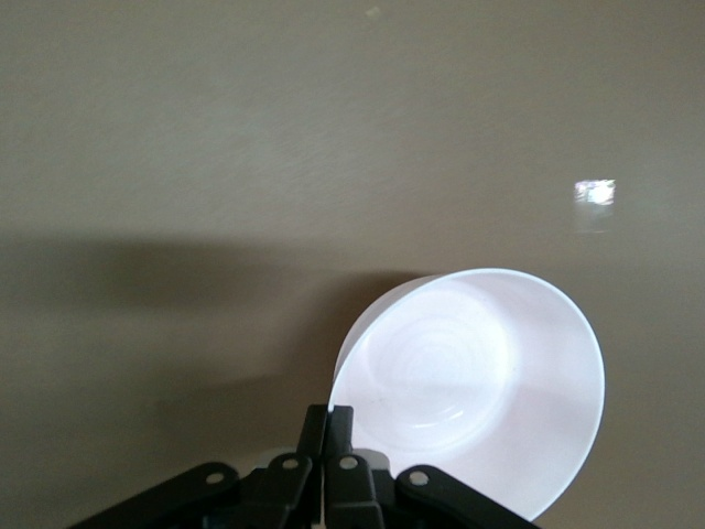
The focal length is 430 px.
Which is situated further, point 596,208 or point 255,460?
point 596,208

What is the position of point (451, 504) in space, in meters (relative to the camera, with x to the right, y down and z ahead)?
(0.022, 0.055, 0.099)

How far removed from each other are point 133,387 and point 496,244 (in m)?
0.193

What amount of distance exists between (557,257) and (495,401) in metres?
0.091

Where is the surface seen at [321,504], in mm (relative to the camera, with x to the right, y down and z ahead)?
(-10, 70, 127)

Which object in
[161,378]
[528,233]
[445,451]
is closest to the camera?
[161,378]

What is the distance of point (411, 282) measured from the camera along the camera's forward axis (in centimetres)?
19.7

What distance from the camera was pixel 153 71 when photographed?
0.566ft

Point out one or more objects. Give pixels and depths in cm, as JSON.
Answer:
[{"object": "bowl", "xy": [473, 380], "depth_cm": 22.0}]

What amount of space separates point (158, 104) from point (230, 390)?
0.131 m

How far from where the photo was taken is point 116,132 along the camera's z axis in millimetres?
172

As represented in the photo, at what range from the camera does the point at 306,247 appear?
20.2 cm

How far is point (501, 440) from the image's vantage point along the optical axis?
0.208m

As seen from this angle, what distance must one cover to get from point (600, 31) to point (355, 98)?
14.4 cm

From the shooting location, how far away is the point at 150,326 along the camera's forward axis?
0.618ft

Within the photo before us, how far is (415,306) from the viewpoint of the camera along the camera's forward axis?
0.209 m

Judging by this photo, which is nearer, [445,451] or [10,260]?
[10,260]

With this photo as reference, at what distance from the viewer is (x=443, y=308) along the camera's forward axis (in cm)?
21.2
